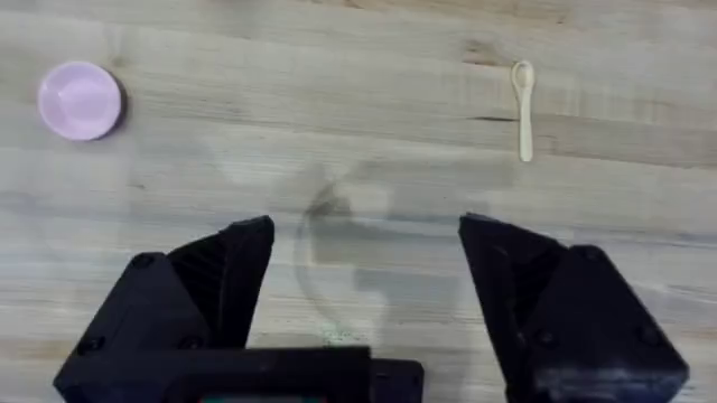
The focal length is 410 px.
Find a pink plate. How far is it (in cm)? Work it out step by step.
Location: (77, 101)
Opposite edges: (81, 62), (81, 140)
Size in pixels = 140 - 62 = 78 px
Real size ≈ 7.9 cm
Depth = focal length · real size / size in pixels = 410 · 7.9 / 78 = 41.5 cm
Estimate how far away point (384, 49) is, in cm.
44.2
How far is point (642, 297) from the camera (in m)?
0.477
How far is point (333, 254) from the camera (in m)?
0.446
